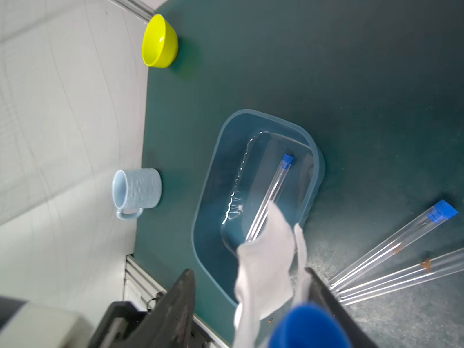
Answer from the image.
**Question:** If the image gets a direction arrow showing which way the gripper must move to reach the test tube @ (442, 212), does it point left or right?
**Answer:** right

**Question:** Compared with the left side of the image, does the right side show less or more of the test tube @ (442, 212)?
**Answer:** more

